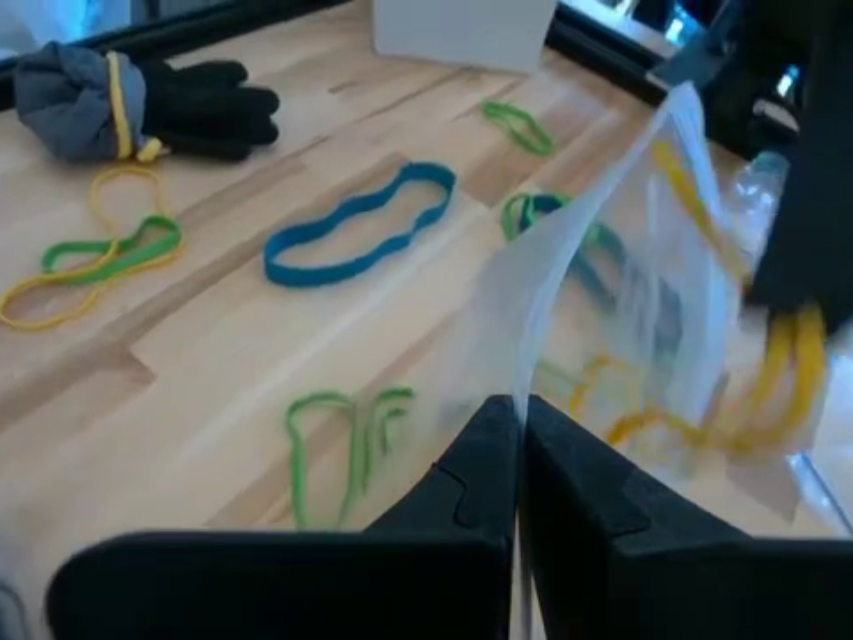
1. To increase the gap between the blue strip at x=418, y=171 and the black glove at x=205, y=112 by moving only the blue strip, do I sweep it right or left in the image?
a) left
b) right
b
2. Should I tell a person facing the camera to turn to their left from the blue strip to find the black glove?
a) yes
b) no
b
